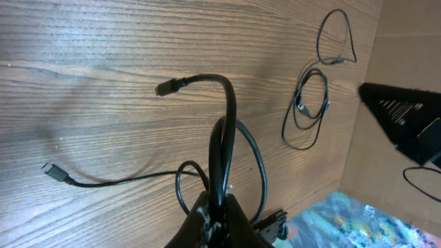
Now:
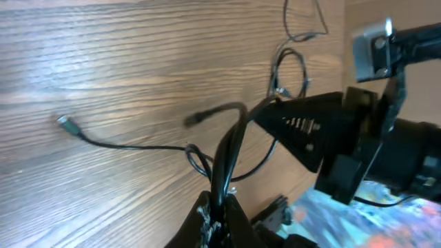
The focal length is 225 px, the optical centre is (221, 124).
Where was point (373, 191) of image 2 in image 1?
[369, 223]
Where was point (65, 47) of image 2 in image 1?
[122, 31]
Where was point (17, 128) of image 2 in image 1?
[66, 98]
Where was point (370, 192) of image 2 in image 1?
[366, 223]
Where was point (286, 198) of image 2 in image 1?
[285, 213]
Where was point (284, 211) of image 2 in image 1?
[281, 225]
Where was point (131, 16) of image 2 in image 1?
[184, 13]
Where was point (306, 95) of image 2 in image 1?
[323, 117]
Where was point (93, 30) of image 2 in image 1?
[149, 20]
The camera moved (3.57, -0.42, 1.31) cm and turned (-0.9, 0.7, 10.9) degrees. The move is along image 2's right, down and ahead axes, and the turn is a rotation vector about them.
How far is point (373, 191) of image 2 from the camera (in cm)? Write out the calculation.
Match in image 1: (369, 223)
Lens distortion: small
With the camera's turn undone = (369, 223) rotated by (0.9, -0.7, -10.9) degrees = (380, 189)
Disparity in x = 380 - 373 = 7 px, too small to triangulate
Estimated depth ≈ 85.5 cm
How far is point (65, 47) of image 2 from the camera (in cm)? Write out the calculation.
Match in image 1: (122, 31)
Lens distortion: small
With the camera's turn undone = (122, 31) rotated by (0.9, -0.7, -10.9) degrees = (102, 47)
Disparity in x = 102 - 65 = 37 px
Pixels from centre = 102 - 221 = -119 px
Depth = (focal length · move right - pixels from centre · move ahead) / disparity = (225 · 3.57 - (-119) · 1.31) / 37 = (803.25 - (-155.89)) / 37 = 959.14 / 37 = 25.9 cm
